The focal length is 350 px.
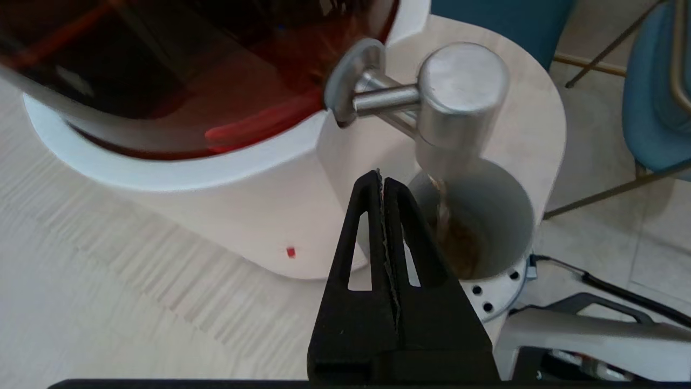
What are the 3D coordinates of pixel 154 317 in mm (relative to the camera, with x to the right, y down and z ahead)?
(-199, 123, 365)

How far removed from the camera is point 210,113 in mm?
126

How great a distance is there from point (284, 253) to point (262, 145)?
124mm

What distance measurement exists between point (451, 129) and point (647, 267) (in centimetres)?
122.4

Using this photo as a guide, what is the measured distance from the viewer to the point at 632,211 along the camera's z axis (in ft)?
3.42

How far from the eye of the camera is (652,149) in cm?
71.3

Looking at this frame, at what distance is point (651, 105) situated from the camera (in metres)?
0.72

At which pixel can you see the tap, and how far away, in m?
[459, 103], 0.095 m

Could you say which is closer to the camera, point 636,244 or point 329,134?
point 329,134

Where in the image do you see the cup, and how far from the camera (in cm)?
(496, 210), 23.1 cm

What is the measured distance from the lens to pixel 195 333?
1.159 ft

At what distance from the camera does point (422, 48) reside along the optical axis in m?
0.44

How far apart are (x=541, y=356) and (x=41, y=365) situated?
2.871 ft

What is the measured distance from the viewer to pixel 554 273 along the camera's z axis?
1.01 meters

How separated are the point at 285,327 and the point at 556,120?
1.169 ft

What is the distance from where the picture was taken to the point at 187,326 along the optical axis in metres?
0.36

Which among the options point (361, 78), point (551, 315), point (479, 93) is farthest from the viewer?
point (551, 315)

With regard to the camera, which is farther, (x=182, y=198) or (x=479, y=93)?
(x=182, y=198)

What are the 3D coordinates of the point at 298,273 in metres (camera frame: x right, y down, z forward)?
(-0.041, 0.065, 0.309)
